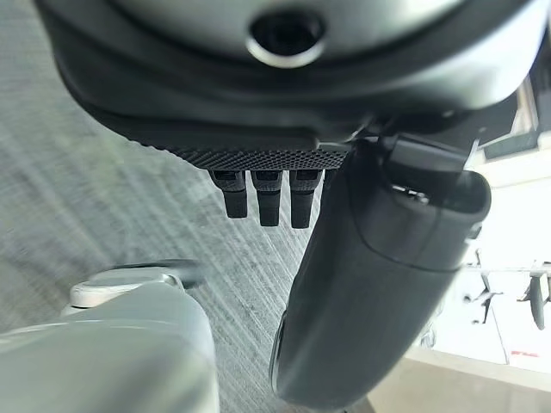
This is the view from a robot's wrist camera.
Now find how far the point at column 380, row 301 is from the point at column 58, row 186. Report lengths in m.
Around 0.616 meters
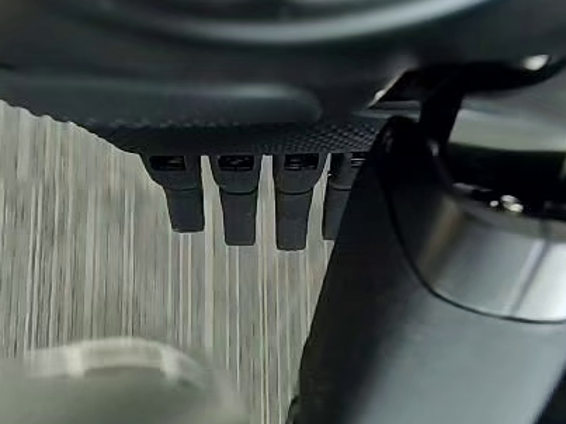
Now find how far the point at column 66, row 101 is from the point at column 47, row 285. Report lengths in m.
Around 0.539 meters
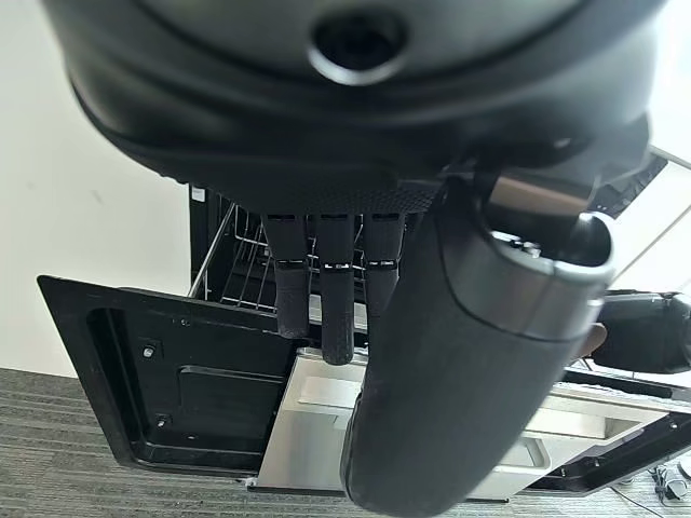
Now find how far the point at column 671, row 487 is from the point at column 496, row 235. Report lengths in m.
Around 1.397 meters
